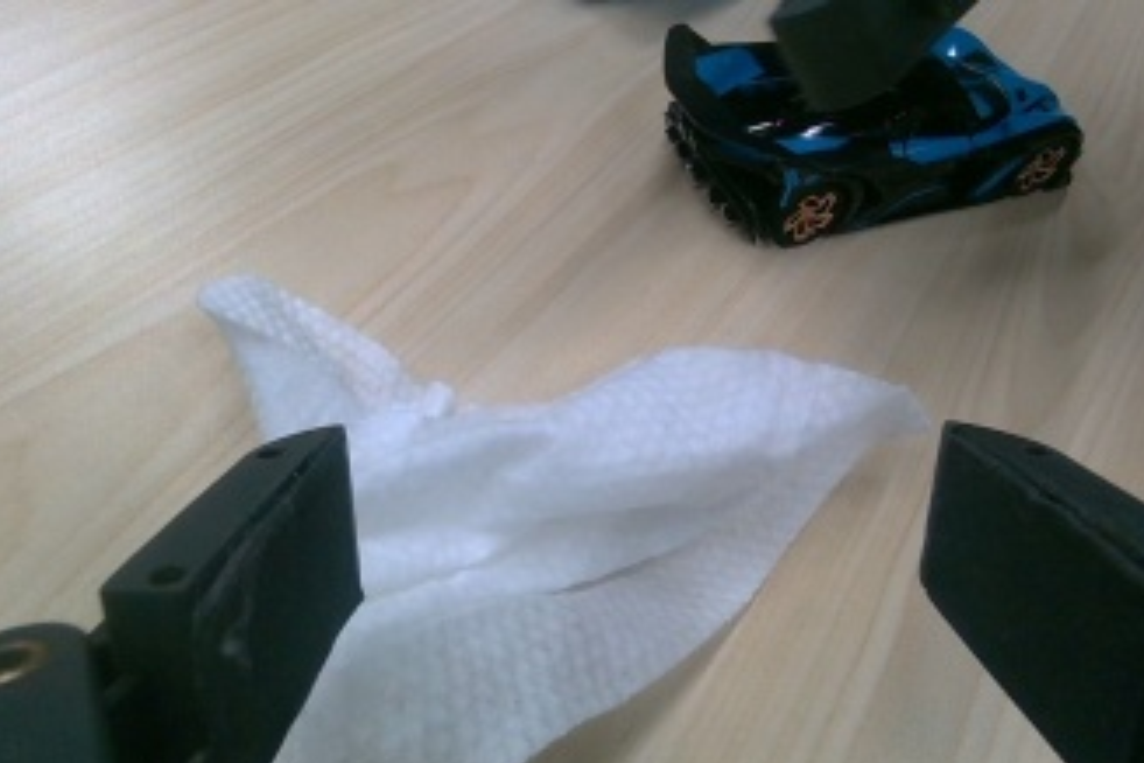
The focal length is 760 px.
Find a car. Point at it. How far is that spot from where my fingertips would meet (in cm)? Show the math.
Where the fingertips would meet: at (632, 471), depth: about 11.4 cm
Car: at (967, 138), depth: about 22.6 cm
Forward = object depth - fingertip depth = 22.6 - 11.4 = 11.2 cm
Right of the fingertips: about 11.0 cm
Down from the fingertips: about -9.2 cm
Straight-line distance = sqrt(forward^2 + right^2 + down^2) = sqrt(11.2^2 + 11.0^2 + (-9.2)^2) = 18.2 cm
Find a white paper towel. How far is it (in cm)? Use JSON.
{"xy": [578, 523], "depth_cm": 15.2}
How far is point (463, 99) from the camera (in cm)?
25.1
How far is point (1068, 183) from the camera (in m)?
0.26
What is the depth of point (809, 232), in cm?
22.3
